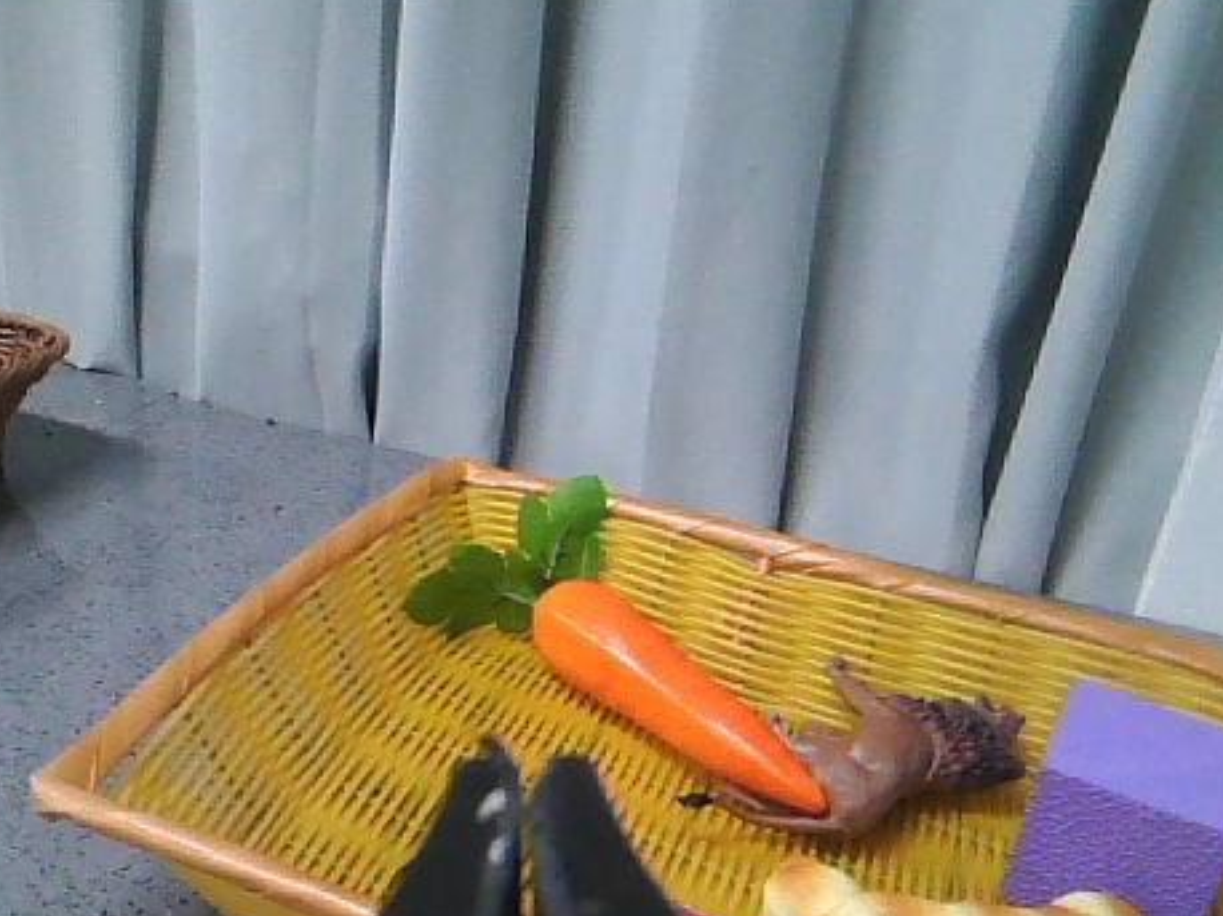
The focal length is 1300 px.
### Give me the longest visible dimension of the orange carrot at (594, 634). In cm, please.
14.3

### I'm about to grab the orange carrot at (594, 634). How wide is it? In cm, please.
3.0

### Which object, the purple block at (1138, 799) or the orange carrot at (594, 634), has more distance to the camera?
orange carrot

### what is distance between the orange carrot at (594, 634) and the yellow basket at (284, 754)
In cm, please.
13.4

